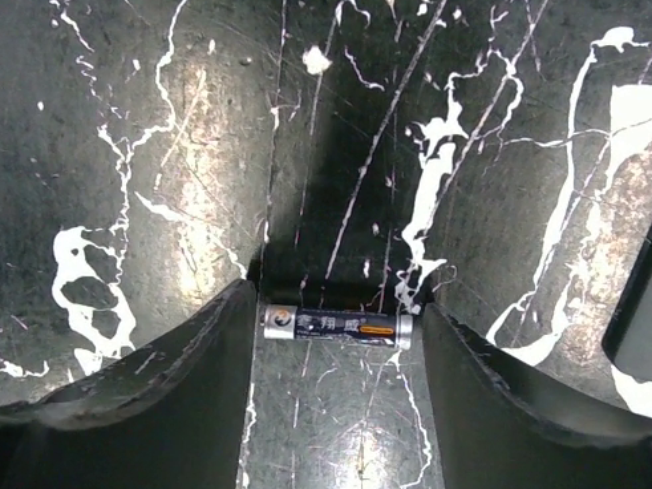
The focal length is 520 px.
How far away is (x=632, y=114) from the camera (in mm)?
125

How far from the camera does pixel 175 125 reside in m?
0.139

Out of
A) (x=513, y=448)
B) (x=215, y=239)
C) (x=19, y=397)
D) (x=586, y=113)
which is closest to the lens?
(x=513, y=448)

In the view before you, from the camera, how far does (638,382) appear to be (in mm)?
151

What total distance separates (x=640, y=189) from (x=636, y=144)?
0.040ft

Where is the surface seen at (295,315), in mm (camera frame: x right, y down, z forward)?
(-9, 20, 149)

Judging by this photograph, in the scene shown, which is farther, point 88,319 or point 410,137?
point 88,319

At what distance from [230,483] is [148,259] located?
72 mm

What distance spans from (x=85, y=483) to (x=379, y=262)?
0.104 meters

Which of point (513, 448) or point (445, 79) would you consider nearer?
point (513, 448)

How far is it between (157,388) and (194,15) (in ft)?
0.299

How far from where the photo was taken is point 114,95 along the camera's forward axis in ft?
0.453

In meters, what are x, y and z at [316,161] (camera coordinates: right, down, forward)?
(-0.002, -0.022, 0.138)

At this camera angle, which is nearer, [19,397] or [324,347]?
[324,347]

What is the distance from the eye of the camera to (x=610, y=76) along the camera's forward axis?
0.403 feet

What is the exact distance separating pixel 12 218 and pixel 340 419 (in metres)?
0.116

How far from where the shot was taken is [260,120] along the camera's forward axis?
5.36 inches

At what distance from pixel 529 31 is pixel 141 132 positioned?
10.1 cm

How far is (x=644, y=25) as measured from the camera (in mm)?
118

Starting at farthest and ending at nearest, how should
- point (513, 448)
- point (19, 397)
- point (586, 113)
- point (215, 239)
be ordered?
1. point (19, 397)
2. point (215, 239)
3. point (586, 113)
4. point (513, 448)

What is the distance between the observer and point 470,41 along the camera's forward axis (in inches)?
4.88

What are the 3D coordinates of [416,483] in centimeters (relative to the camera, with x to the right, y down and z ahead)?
(3.1, 8.1, 17.3)

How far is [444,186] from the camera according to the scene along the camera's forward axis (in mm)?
137
